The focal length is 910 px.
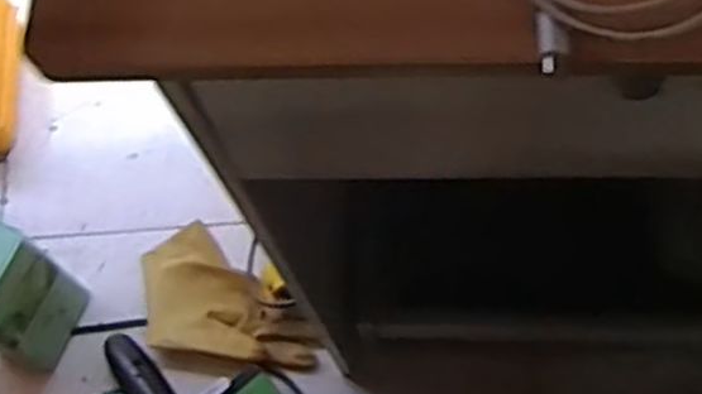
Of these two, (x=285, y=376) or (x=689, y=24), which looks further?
(x=285, y=376)

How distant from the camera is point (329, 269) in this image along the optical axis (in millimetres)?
867

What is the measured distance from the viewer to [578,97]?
438mm

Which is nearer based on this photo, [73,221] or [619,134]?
[619,134]

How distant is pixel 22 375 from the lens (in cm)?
108.3

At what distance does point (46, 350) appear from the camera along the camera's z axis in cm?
108.1

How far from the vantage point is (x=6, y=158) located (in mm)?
1179

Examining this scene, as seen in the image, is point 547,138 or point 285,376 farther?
point 285,376

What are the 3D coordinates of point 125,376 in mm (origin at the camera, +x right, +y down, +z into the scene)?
(-253, 204, 1034)

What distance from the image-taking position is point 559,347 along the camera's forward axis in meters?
0.98

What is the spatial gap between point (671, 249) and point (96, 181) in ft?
2.27

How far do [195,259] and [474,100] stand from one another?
2.260 feet

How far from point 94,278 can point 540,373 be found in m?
0.54

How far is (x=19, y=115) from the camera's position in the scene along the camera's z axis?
1.19m

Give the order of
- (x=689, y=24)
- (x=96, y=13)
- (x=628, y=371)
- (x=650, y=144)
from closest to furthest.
(x=689, y=24) → (x=96, y=13) → (x=650, y=144) → (x=628, y=371)

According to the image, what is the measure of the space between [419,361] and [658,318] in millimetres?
262

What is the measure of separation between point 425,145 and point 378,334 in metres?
0.52

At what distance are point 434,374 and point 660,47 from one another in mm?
732

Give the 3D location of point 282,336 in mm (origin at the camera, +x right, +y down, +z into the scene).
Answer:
(-76, 158, 1024)

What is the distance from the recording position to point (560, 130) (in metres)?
0.45

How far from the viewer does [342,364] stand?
3.140 ft

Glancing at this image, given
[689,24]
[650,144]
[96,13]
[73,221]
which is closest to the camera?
[689,24]

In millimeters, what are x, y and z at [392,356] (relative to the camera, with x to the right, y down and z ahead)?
(46, 175, 981)
